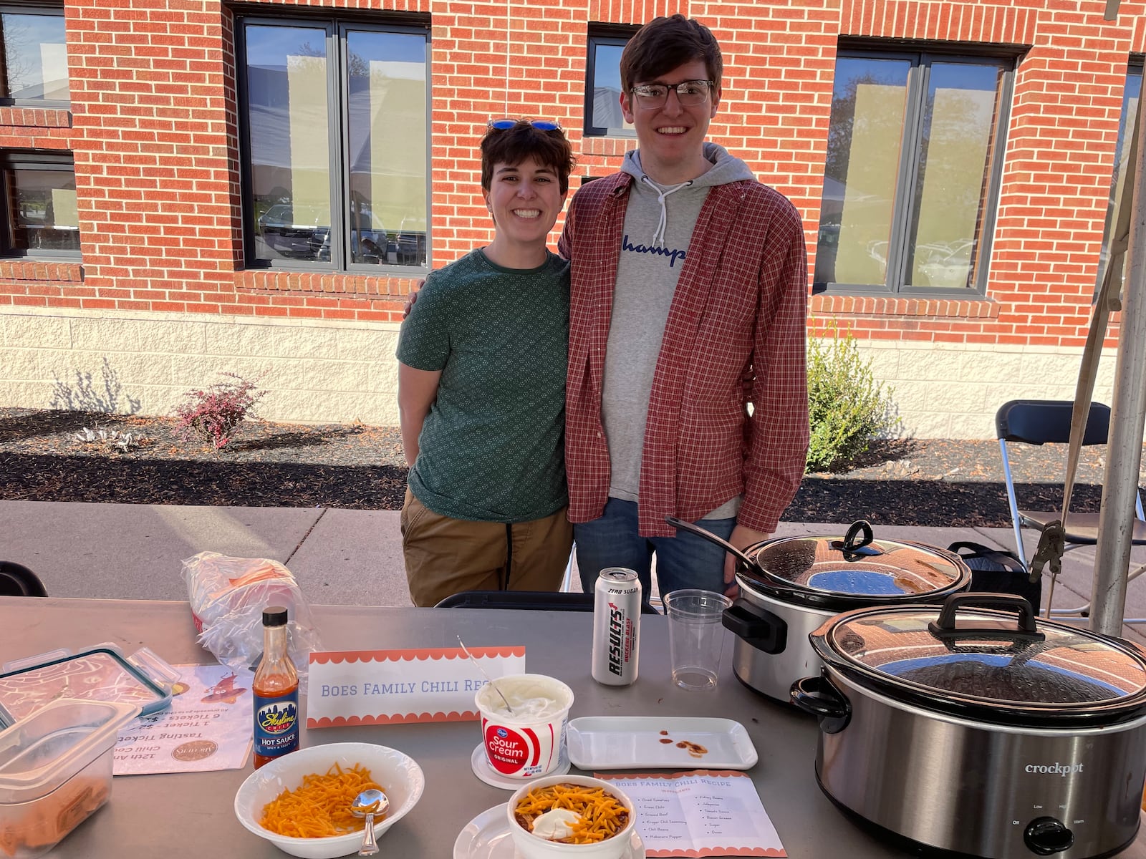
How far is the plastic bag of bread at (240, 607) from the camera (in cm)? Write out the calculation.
Endpoints: (186, 559), (302, 692)
Real size ≈ 36.9 cm
Size in the image = √((302 − 186)² + (692 − 559)²) = 176 px
Focal length ≈ 820 px
Depth = focal length × real size ÷ size in the image = 820 × 36.9 ÷ 176 = 171.9 cm
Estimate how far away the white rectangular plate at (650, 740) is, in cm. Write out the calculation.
Endpoints: (566, 742), (753, 743)
Real size ≈ 32.0 cm
Size in the image = √((753 − 566)² + (743 − 742)²) = 187 px
Depth = focal length × real size ÷ size in the image = 820 × 32.0 ÷ 187 = 140.3 cm
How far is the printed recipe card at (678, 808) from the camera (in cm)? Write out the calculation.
Endpoints: (595, 775), (786, 855)
Real size ≈ 31.0 cm
Size in the image = √((786 − 595)² + (855 − 775)²) = 207 px
Depth = focal length × real size ÷ size in the image = 820 × 31.0 ÷ 207 = 122.8 cm
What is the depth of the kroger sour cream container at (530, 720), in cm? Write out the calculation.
Endpoints: (523, 674), (523, 778)
Real size ≈ 16.2 cm
Size in the image = 778 − 674 = 104 px
Depth = focal length × real size ÷ size in the image = 820 × 16.2 ÷ 104 = 127.7 cm
